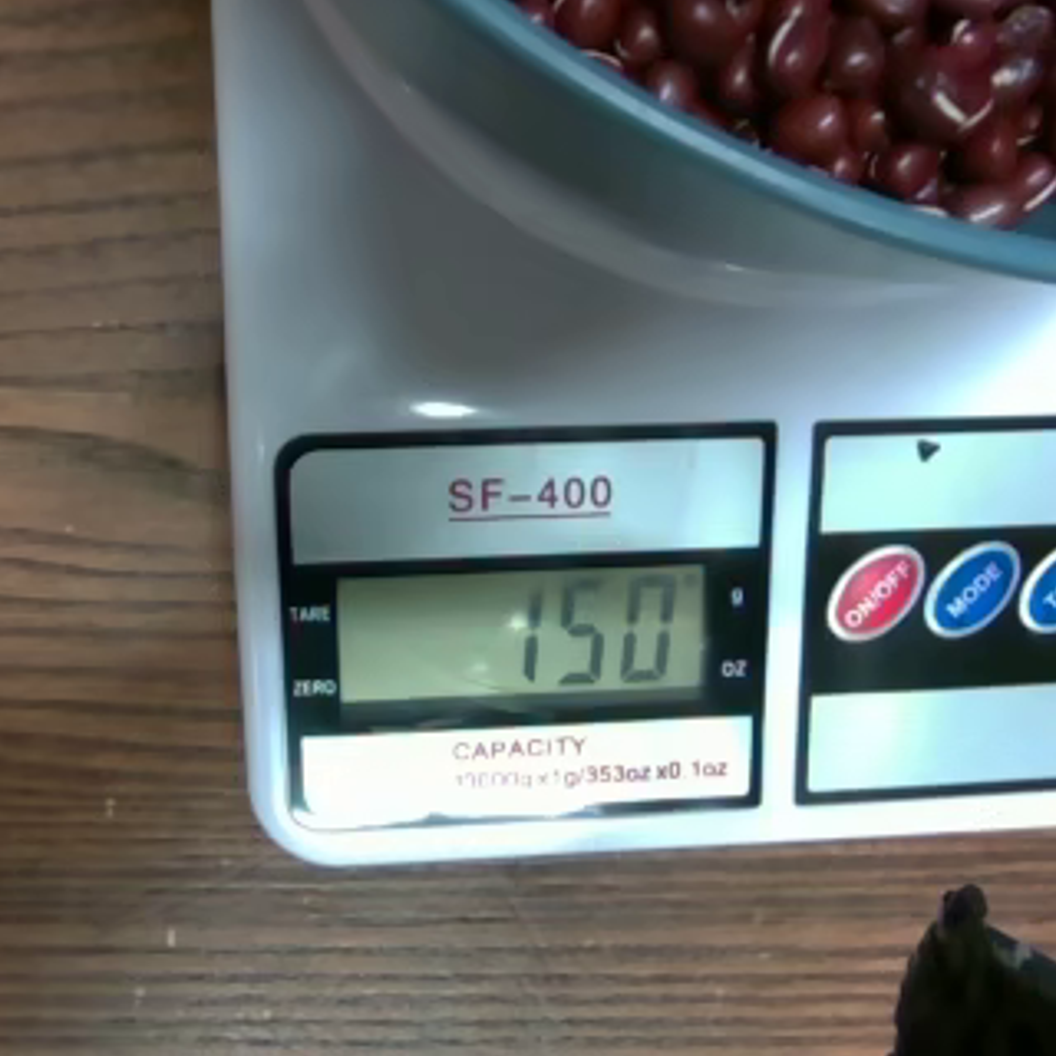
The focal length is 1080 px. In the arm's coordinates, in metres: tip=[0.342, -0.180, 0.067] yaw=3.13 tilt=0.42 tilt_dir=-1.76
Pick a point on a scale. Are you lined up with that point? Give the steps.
Scale: pixel (740, 374)
Spot straight below the gripper: (375, 807)
Offset right in the image ≈ 0.049 m
Offset up in the image ≈ 0.062 m
Image right, in the arm's axes = (cos(yaw), sin(yaw)) = (cos(3.13), sin(3.13)) = (-1.000, 0.012)
Image up, in the arm's axes = (-sin(yaw), cos(yaw)) = (-0.012, -1.000)
Move = offset right × image right + offset up × image up = 0.049 × (-1.000, 0.012) + 0.062 × (-0.012, -1.000) = (-0.050, -0.061) m
Goal = tip + move = (0.342, -0.180) + (-0.050, -0.061) = (0.292, -0.241) m
Distance to move = √((-0.050)² + (-0.061)²) = 0.079 m
Lined up (within 0.02 m)? 0.079 ≥ 0.02, so no
